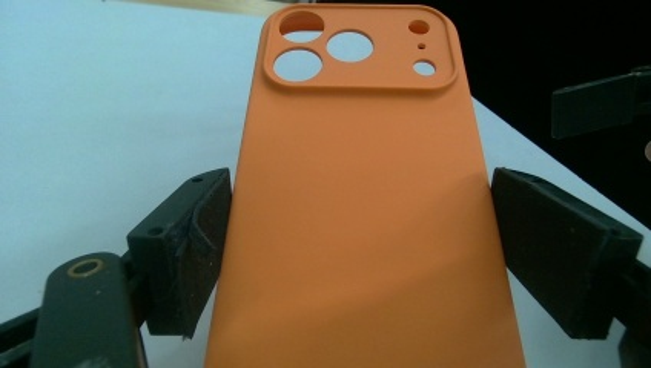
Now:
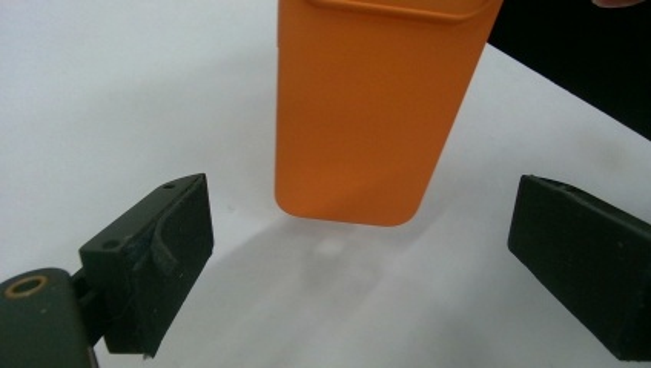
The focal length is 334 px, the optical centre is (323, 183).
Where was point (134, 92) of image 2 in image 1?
[177, 95]
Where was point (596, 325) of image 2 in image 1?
on the gripper
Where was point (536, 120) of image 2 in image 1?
hidden
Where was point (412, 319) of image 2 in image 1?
out of view
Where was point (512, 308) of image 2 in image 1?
out of view
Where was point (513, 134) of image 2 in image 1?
hidden
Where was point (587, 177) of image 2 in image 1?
hidden
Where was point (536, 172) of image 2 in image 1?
hidden
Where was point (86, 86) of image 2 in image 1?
[134, 80]
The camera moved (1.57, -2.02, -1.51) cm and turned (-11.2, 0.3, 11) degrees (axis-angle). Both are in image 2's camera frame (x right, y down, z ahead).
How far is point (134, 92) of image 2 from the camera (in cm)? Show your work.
In image 1: (177, 95)
Lens distortion: small
Without the rotation = (177, 95) rotated by (11.2, -0.3, -11) degrees = (144, 53)
Parallax in y = 53 - 92 = -39 px
Pixels from centre = 53 - 183 = -130 px
Depth = (focal length * move down - pixels from centre * move ahead) / parallax = (334 * (-2.02) - (-130) * (-1.51)) / (-39) = (-674.68 - 196.3) / (-39) = -870.98 / (-39) = 22.3 cm
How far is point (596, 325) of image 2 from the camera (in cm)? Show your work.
In image 1: it moves with the camera, so can't triangulate
Estimated depth: about 7.4 cm
